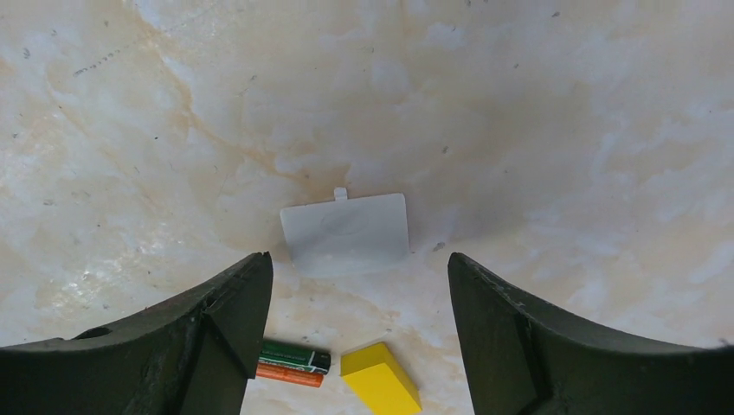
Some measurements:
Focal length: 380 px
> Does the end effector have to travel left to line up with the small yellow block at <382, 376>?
no
